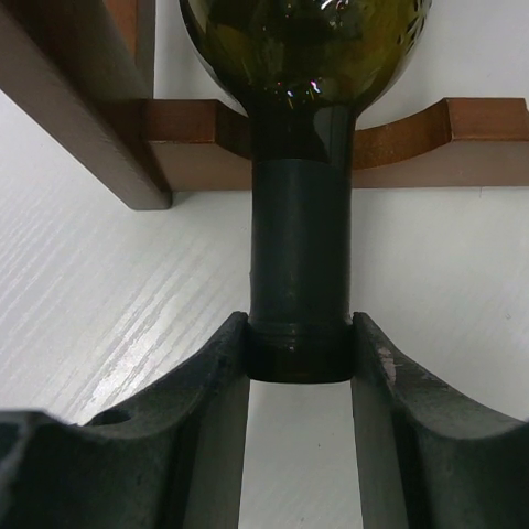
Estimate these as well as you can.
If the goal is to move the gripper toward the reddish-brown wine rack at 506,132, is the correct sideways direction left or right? Right.
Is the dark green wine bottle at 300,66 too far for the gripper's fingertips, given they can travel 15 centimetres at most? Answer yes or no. No.
